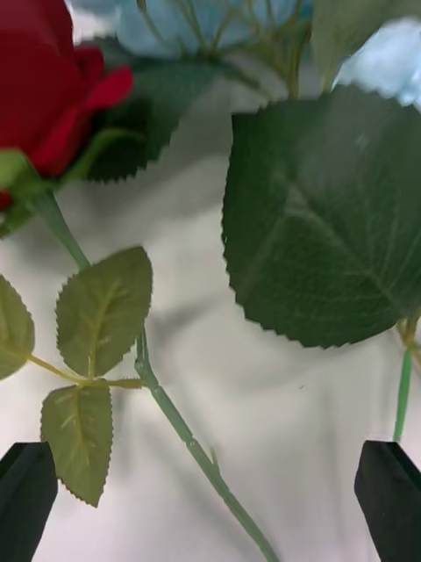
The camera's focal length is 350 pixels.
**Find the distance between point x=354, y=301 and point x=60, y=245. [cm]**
13.0

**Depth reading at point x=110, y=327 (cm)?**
12.4

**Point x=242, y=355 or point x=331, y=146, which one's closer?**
point x=331, y=146

